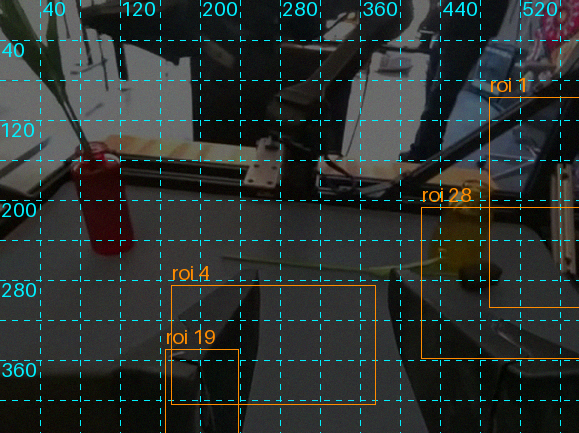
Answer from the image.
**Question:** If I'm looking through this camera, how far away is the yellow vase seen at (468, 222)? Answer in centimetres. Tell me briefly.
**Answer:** Roughly 46.6 cm.

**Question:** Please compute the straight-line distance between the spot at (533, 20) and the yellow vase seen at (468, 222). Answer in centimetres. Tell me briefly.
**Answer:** About 363.6 cm apart.

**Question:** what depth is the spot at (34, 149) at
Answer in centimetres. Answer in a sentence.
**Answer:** The depth is 255.7 cm.

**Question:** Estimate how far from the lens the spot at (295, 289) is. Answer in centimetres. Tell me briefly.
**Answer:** 45.0 cm, roughly.

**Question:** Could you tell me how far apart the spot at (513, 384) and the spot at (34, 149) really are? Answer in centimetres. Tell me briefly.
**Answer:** Just about 307.0 cm.

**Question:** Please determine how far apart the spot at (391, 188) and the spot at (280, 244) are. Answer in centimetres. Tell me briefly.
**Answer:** 20.3 cm

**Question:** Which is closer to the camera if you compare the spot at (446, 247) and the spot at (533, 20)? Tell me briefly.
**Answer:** The spot at (446, 247).

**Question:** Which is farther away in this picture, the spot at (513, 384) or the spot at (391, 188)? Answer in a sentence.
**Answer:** The farther one is the spot at (391, 188).

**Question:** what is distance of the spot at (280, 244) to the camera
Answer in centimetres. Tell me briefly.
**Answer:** Maybe 51.9 cm.

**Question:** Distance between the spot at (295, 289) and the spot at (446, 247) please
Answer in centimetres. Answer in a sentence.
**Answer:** They're about 19.9 cm apart.

